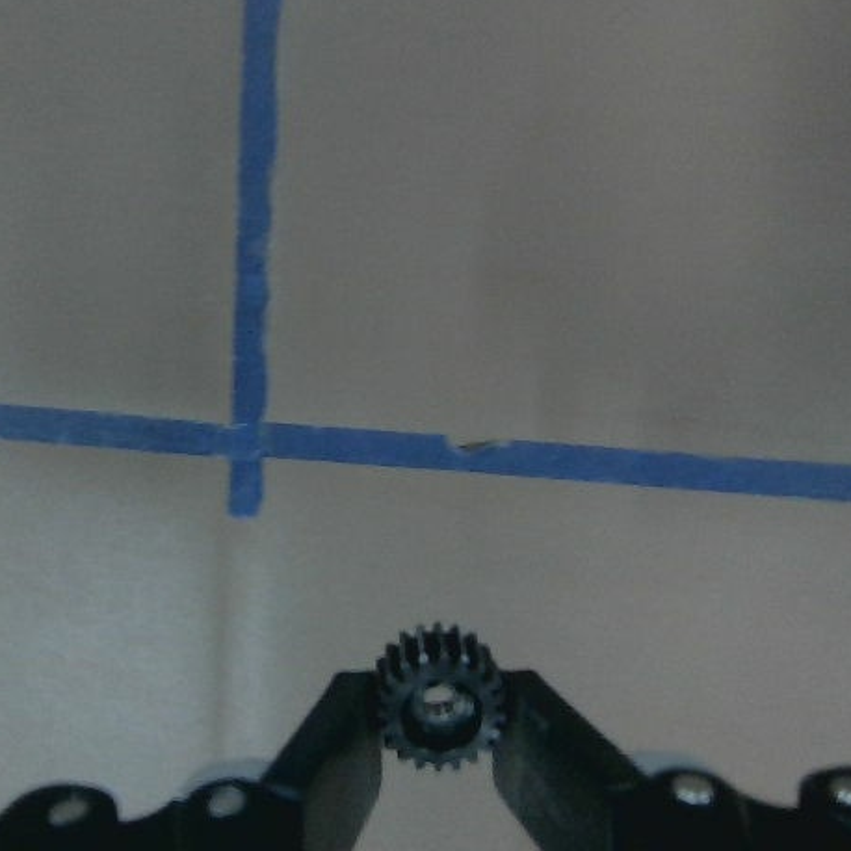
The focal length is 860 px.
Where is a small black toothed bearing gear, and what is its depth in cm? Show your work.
Position in the image: (443, 716)
Opposite edges: (436, 625), (445, 764)
Size in the image = sqrt((445 - 436)^2 + (764 - 625)^2) = 139 px
Actual size ≈ 2.3 cm
Distance from the camera = focal length * actual size / size in the image = 860 * 2.3 / 139 = 14.2 cm
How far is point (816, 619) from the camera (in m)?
0.24
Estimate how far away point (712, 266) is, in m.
0.22
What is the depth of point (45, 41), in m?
0.23
